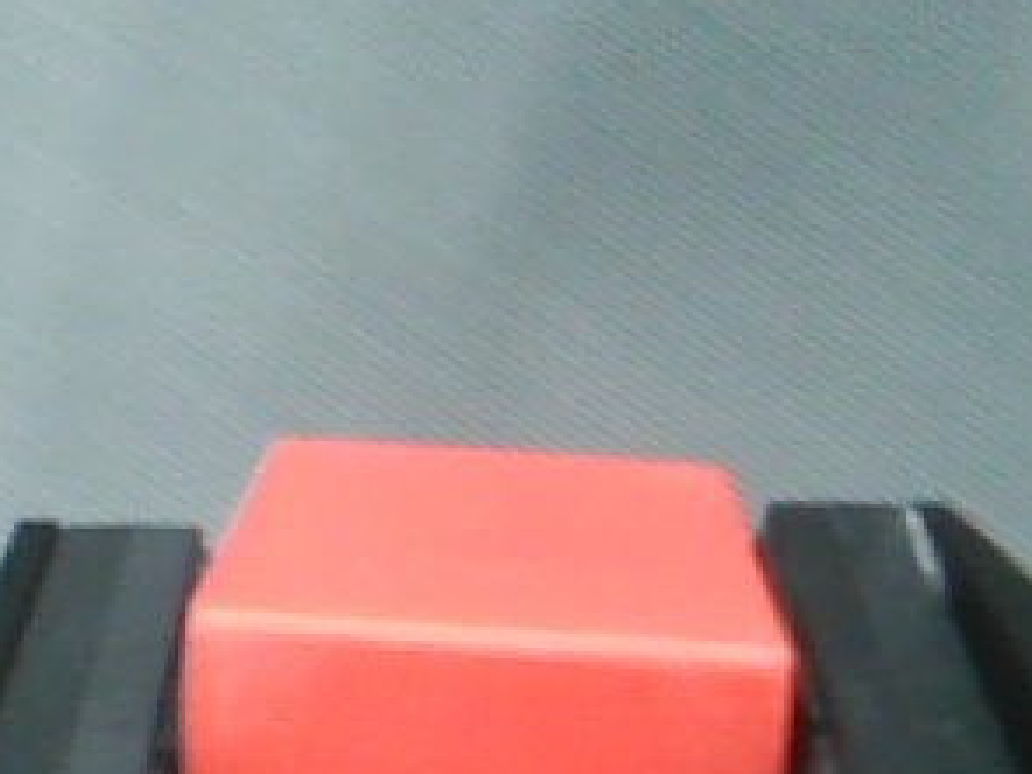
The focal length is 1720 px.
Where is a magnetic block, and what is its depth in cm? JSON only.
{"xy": [484, 730], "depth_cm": 9.7}
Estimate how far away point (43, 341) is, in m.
0.225
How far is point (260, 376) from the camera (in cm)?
22.6
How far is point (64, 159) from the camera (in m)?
0.228
